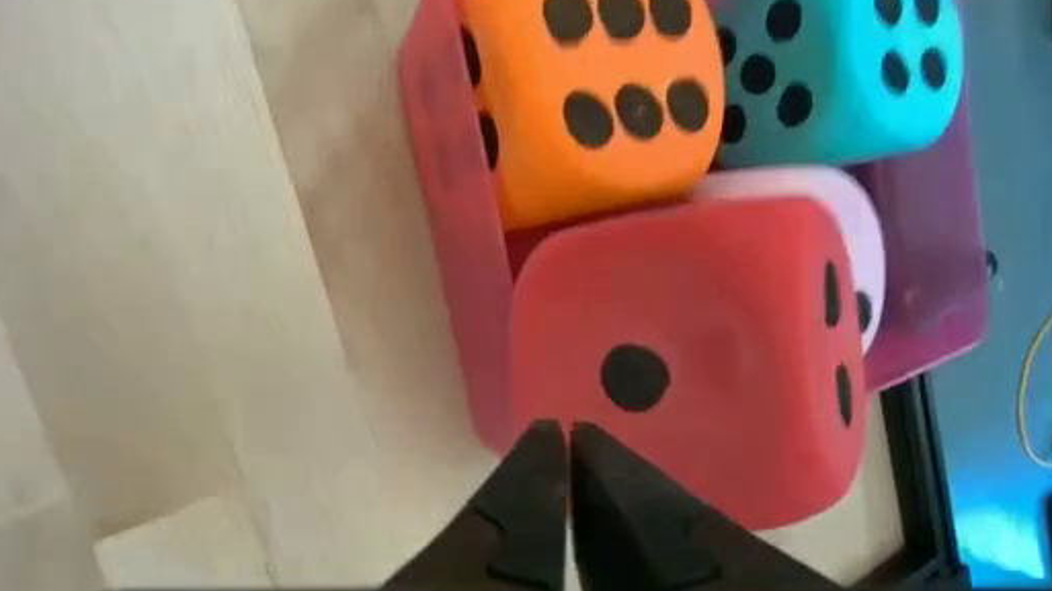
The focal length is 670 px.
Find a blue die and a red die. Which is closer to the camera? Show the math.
Blue die: at (843, 40), depth ≈ 24.2 cm
Red die: at (688, 339), depth ≈ 17.2 cm
Compare the depths: 17.2 < 24.2
Closer: red die
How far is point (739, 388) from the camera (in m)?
0.169
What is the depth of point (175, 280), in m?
0.216
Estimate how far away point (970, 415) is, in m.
1.859
